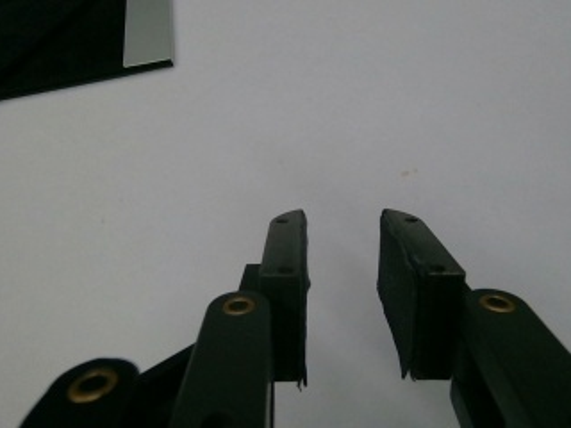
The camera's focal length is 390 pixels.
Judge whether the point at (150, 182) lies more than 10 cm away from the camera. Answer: yes
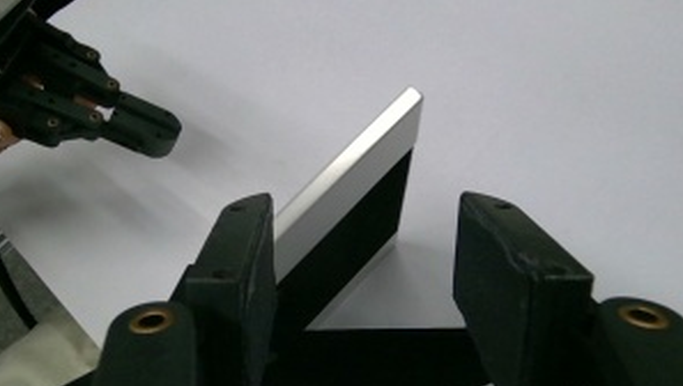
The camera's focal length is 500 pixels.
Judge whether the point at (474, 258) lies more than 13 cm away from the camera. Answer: no
